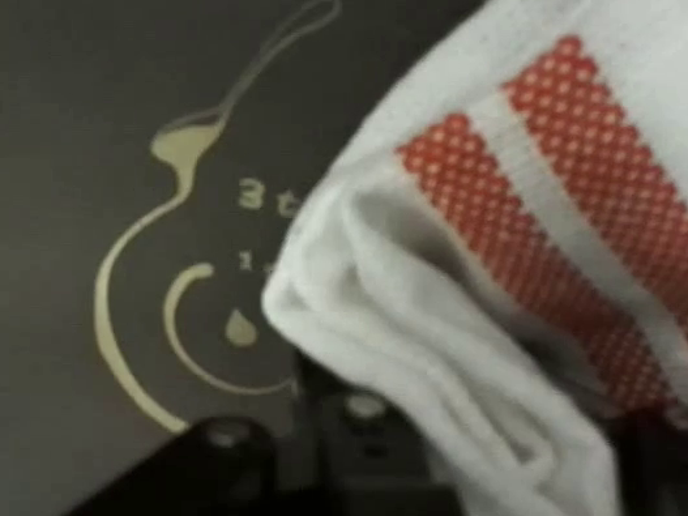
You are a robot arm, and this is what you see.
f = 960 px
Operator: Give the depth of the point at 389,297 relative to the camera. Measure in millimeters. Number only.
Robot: 134
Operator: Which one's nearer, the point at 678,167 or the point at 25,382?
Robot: point at 678,167
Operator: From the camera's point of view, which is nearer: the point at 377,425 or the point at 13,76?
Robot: point at 377,425
